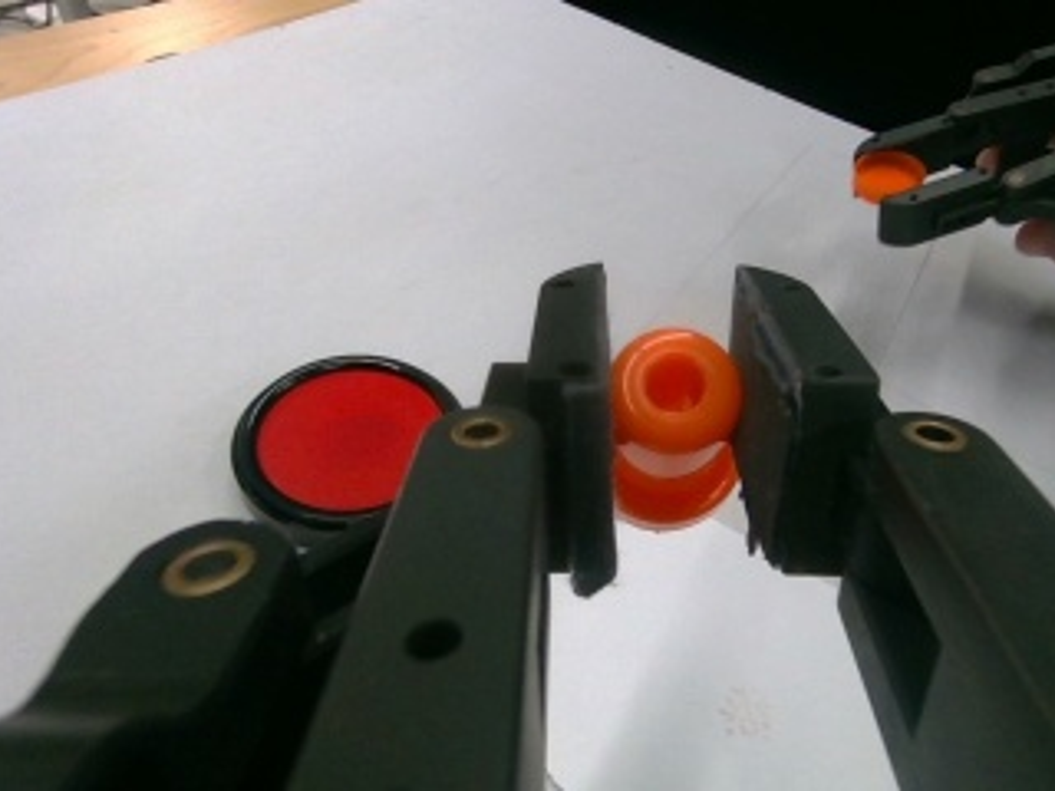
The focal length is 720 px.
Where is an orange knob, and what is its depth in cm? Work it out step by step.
Position in the image: (674, 380)
Opposite edges: (677, 331), (677, 525)
Apparent size = 525 - 331 = 194 px
Physical size ~ 2.9 cm
Depth = focal length * physical size / apparent size = 720 * 2.9 / 194 = 10.8 cm
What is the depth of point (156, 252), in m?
0.27
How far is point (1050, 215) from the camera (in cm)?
25.9
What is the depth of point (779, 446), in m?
0.09
